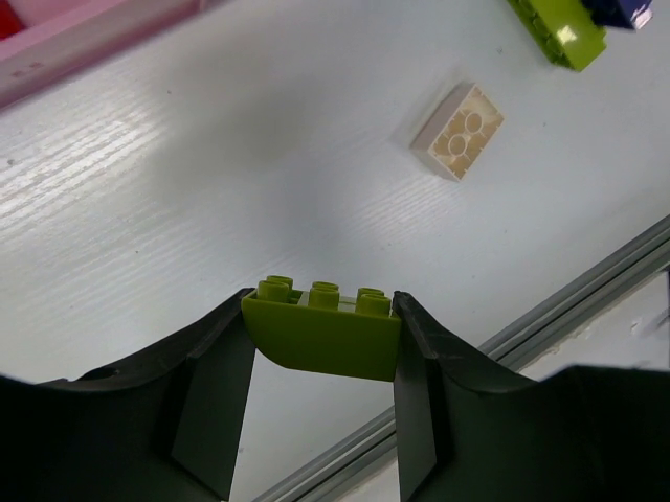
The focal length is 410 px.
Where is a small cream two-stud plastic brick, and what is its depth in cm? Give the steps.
Position in the image: (466, 120)
Opposite edges: (431, 168), (484, 95)
Size in the image = √((484 − 431)² + (168 − 95)²) = 90 px
Actual size ≈ 5.0 cm
Depth = focal length × actual size / size in the image = 410 × 5.0 / 90 = 22.8 cm
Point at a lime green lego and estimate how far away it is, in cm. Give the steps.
Position in the image: (317, 329)
Opposite edges: (243, 316), (397, 337)
Size in the image = √((397 − 243)² + (337 − 316)²) = 155 px
Actual size ≈ 4.6 cm
Depth = focal length × actual size / size in the image = 410 × 4.6 / 155 = 12.2 cm
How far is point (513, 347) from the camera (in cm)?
33.8
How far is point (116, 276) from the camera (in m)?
0.22
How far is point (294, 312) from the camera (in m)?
0.12
